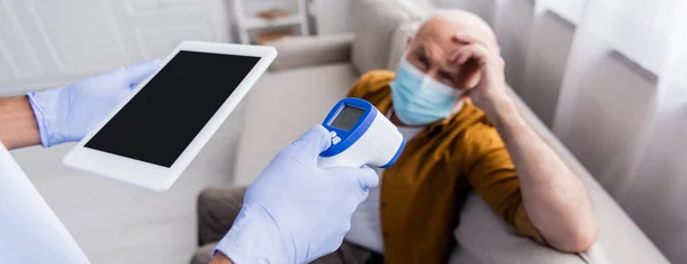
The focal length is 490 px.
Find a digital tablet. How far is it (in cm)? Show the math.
Position in the image: (171, 114)
Edge pixels: (91, 172), (262, 46)
Apparent size = sqrt((262 - 91)^2 + (172 - 46)^2) = 212 px
Physical size ≈ 21.2 cm
Depth = focal length * physical size / apparent size = 490 * 21.2 / 212 = 49.0 cm
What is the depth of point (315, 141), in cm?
46.3
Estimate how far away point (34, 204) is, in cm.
37.9
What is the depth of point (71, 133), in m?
0.615
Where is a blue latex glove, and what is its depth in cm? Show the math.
Position in the image: (84, 103)
Edge pixels: (38, 127), (159, 63)
Apparent size = sqrt((159 - 38)^2 + (127 - 63)^2) = 137 px
Physical size ≈ 17.2 cm
Depth = focal length * physical size / apparent size = 490 * 17.2 / 137 = 61.5 cm
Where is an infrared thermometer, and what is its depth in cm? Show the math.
Position in the image: (360, 136)
Edge pixels: (322, 125), (404, 146)
Apparent size = sqrt((404 - 322)^2 + (146 - 125)^2) = 85 px
Physical size ≈ 8.1 cm
Depth = focal length * physical size / apparent size = 490 * 8.1 / 85 = 46.7 cm
